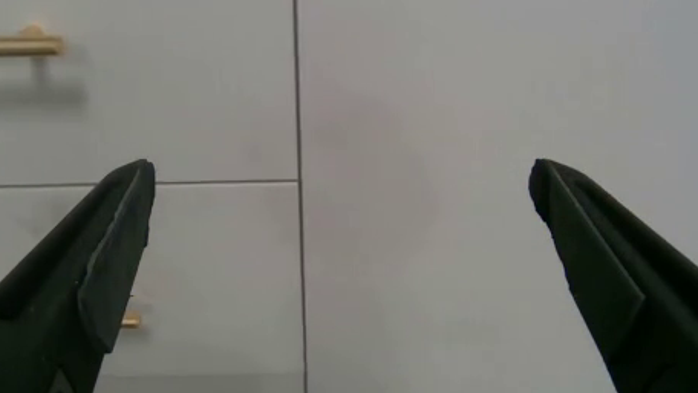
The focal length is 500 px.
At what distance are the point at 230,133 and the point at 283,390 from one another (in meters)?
0.31

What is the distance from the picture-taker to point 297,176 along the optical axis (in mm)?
356

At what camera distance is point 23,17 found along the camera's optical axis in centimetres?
26.7

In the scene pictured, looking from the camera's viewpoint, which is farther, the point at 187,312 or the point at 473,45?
the point at 187,312

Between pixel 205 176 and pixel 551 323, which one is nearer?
pixel 205 176

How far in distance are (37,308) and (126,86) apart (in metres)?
0.26

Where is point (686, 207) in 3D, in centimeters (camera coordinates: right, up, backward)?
(26.7, -0.8, -41.8)

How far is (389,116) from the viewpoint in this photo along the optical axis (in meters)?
0.34

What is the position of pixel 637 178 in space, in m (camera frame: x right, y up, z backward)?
(0.217, 0.014, -0.394)

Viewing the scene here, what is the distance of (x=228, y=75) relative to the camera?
305 millimetres

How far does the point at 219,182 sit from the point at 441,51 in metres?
0.17

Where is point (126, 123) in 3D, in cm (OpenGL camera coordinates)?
(-14.7, 4.8, -31.6)

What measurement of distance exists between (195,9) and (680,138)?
347 millimetres

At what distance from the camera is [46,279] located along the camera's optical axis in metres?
0.08

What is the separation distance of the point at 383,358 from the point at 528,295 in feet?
0.49

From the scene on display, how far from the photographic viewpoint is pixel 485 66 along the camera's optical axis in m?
0.32

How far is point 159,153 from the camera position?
33.2 centimetres

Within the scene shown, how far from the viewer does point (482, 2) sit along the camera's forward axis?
0.971ft

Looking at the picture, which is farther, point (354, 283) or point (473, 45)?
point (354, 283)

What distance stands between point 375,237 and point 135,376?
28.8 cm

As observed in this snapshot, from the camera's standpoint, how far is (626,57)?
33.0 centimetres
